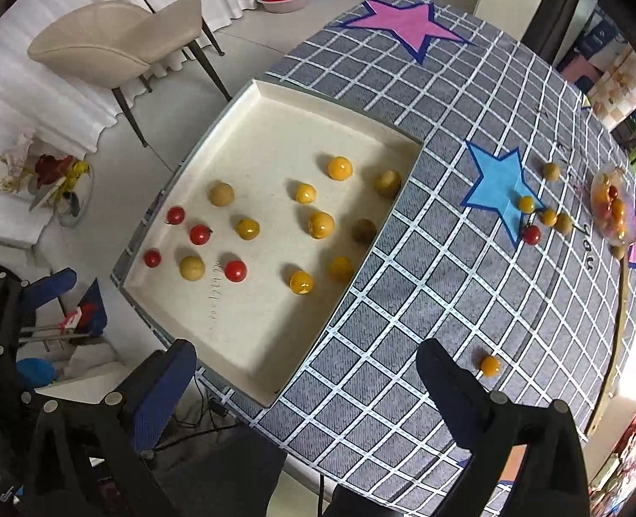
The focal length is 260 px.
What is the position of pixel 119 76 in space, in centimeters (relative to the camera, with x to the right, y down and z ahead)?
(-67.3, -64.1, 54.7)

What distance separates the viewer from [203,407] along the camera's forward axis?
2.504 feet

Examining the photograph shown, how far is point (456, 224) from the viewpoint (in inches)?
9.66

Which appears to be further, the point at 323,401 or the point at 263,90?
the point at 263,90

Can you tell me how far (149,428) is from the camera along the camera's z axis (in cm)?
5.9

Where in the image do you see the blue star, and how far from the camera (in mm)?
(498, 184), 245 mm

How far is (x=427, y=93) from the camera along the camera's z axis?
10.60 inches

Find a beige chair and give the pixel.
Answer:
(115,47)

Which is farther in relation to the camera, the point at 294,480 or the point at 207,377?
the point at 294,480

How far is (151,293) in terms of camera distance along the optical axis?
0.852 feet

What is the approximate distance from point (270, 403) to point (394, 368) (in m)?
0.120

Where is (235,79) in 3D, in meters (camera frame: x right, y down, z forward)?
(-0.363, -0.824, 0.962)

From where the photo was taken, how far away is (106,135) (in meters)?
1.020

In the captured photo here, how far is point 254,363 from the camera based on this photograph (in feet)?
0.789

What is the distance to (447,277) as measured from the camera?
0.782 ft

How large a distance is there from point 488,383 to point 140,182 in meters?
1.293

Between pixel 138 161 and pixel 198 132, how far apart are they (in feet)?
1.100

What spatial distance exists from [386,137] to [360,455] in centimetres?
33.5

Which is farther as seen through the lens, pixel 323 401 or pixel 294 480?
pixel 294 480
